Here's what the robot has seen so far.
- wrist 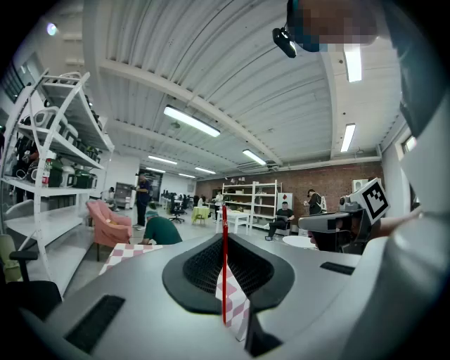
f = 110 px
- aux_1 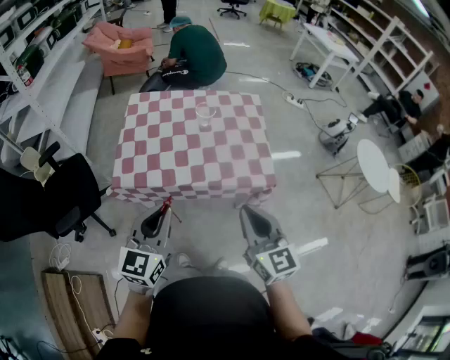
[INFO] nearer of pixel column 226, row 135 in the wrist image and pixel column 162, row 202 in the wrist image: pixel column 226, row 135 in the wrist image
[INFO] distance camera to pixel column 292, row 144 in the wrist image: 9.2 feet
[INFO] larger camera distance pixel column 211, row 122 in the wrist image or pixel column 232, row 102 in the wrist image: pixel column 211, row 122 in the wrist image
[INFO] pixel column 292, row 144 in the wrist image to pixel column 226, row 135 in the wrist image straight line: 6.6 feet
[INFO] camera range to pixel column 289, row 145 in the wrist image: 9.5 feet
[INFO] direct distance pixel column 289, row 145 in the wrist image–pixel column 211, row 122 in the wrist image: 7.8 feet
